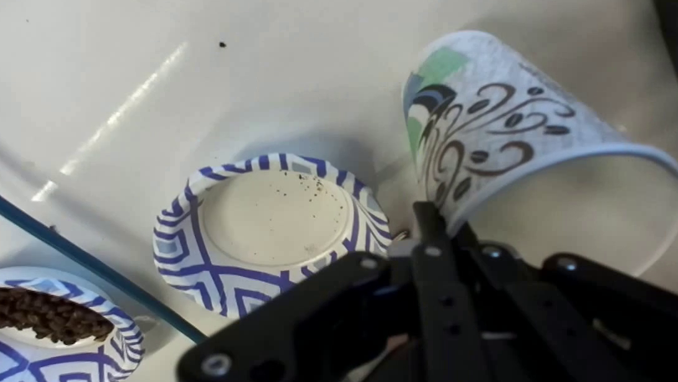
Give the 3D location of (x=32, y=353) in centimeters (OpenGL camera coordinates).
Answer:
(-25.0, -13.3, -38.1)

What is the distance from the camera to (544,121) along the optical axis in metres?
0.141

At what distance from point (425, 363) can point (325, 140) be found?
0.225 metres

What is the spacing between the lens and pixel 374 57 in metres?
0.260

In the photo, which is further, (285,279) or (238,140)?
(285,279)

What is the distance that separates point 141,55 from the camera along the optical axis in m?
0.247

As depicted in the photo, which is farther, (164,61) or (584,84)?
(584,84)

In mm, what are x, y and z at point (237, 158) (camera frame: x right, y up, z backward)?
(-65, 21, -296)

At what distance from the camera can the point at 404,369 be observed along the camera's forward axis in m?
0.086

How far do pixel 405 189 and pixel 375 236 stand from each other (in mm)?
43

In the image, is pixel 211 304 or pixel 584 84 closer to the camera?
pixel 584 84

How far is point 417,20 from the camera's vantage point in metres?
0.249

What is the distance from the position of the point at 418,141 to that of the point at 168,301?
0.272m

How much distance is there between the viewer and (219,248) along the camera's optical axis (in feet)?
1.098

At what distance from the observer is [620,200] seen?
0.169 meters

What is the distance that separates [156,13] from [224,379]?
208 millimetres

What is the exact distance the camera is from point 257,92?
267mm

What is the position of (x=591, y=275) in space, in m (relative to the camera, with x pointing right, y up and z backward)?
(0.064, -0.021, -0.113)

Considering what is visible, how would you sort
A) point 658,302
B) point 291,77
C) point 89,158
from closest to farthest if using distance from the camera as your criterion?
point 658,302 → point 291,77 → point 89,158

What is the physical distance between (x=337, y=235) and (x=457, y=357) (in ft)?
0.864

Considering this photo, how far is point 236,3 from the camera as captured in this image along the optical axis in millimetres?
234

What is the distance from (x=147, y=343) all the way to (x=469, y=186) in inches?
14.36

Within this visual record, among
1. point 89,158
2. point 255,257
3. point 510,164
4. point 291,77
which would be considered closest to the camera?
point 510,164
